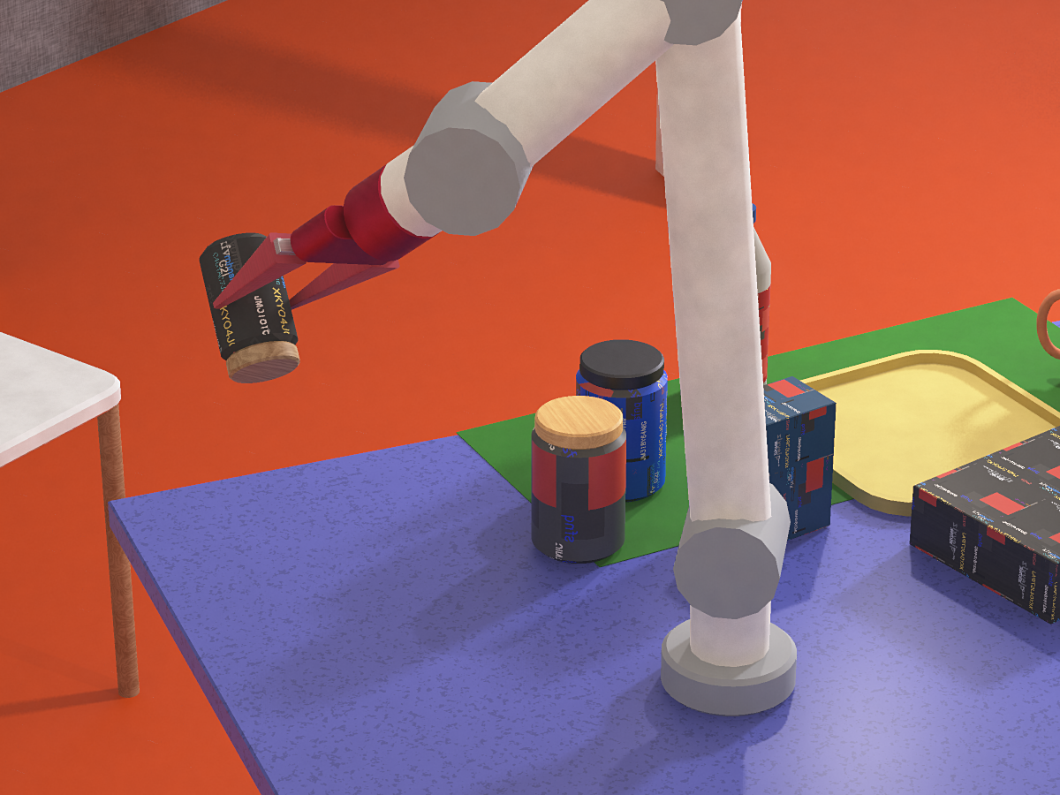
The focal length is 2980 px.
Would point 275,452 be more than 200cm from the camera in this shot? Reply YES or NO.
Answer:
YES
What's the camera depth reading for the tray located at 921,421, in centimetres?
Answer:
approx. 284cm
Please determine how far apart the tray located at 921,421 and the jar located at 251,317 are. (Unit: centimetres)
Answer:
approx. 79cm
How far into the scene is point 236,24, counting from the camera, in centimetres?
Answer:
approx. 623cm
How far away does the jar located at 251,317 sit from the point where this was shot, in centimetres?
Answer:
approx. 232cm
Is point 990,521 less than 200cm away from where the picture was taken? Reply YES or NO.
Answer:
NO
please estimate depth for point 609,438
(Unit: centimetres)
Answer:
approx. 256cm
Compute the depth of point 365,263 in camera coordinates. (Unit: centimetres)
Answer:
approx. 228cm
